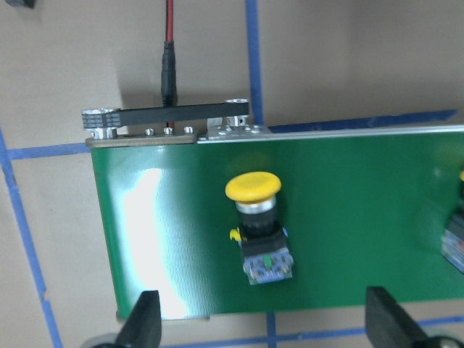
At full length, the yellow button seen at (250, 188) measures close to 0.04 meters.
